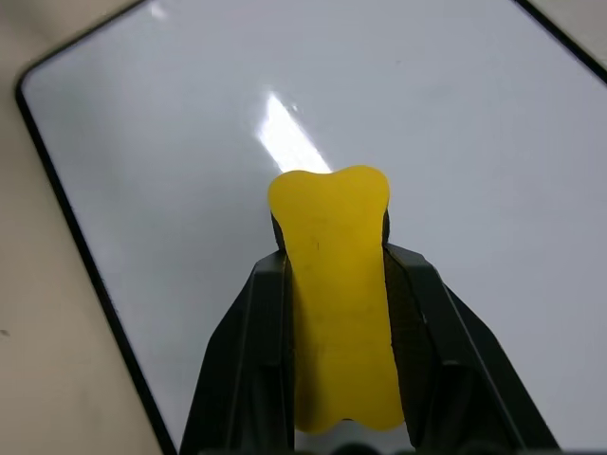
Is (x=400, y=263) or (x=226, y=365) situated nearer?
(x=226, y=365)

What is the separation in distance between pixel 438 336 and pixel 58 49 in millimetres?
200

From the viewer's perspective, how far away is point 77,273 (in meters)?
0.145

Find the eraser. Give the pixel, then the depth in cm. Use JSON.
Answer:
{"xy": [337, 284], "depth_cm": 9.1}

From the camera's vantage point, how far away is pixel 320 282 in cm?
9.1

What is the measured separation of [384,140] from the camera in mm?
146

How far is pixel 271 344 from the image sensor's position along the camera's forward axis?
0.065 m

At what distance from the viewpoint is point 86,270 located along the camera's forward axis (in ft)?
0.475

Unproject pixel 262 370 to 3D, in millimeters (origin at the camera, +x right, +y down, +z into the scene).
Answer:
(-6, 24, 62)

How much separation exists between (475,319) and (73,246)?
0.146 metres

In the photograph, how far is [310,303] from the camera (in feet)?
0.294

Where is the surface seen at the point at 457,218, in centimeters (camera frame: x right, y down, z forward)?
(5.8, -0.3, 13.5)

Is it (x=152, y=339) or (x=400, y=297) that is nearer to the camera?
(x=400, y=297)

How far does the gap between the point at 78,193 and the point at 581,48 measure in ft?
0.695

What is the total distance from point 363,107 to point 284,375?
4.62 inches

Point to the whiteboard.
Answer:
[189,123]

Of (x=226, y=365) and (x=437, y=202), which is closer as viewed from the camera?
(x=226, y=365)

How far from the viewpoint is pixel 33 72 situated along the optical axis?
0.555 ft

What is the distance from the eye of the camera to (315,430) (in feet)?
0.275
